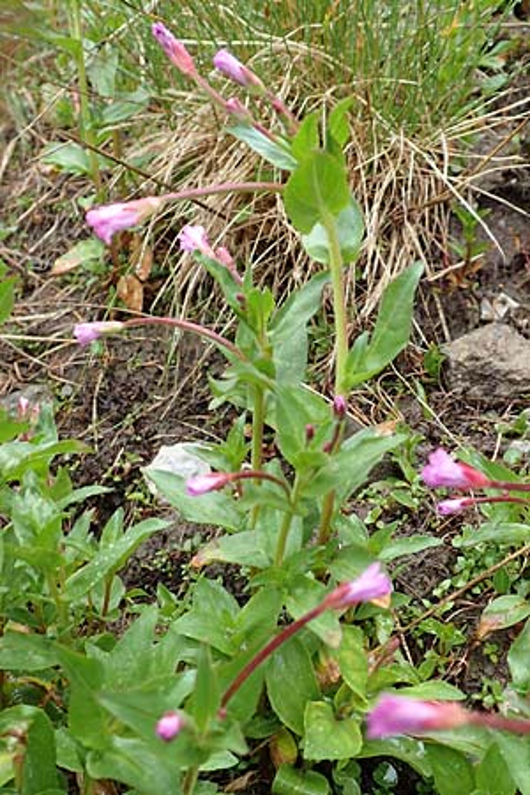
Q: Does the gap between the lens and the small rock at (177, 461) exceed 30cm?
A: Yes.
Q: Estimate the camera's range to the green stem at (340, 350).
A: 46.7cm.
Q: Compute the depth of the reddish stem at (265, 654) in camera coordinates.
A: Estimated at 39.7cm.
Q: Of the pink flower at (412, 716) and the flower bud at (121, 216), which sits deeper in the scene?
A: It's the flower bud.
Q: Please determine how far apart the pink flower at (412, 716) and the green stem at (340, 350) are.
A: 14.8cm
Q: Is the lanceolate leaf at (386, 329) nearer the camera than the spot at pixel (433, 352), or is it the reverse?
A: Should be the lanceolate leaf at (386, 329).
